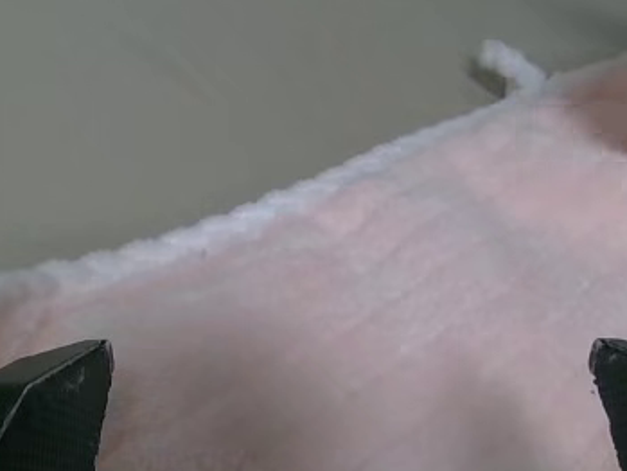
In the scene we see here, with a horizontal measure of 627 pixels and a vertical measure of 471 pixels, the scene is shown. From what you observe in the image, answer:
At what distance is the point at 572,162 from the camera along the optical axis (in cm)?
22.5

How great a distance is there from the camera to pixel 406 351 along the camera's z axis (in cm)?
15.6

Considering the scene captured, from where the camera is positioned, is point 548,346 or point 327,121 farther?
point 327,121

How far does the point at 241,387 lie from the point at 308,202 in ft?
0.205

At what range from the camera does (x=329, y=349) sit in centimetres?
15.3

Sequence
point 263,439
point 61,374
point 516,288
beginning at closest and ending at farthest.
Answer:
point 61,374, point 263,439, point 516,288

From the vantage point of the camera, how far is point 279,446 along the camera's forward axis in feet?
0.443

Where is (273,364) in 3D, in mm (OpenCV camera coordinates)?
(-8, 27, 149)

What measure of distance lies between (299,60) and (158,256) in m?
0.126

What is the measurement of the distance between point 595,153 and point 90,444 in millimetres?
187

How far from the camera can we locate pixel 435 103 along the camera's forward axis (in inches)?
10.24

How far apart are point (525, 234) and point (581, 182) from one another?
36mm

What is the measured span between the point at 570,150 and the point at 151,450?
6.45 inches

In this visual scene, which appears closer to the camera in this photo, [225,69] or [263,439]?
[263,439]

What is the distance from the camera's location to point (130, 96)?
23.0cm

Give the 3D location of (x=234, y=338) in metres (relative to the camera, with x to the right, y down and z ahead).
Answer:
(-0.017, 0.023, 0.153)

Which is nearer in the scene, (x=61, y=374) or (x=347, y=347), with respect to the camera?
(x=61, y=374)

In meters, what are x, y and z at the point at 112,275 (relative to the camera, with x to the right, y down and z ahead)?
(-0.046, 0.009, 0.159)

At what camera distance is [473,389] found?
152 mm

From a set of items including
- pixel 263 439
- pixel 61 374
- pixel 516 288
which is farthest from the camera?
pixel 516 288

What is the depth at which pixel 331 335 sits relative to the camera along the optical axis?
6.12 inches

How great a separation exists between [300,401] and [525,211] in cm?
9.4

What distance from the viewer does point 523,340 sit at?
16.5cm
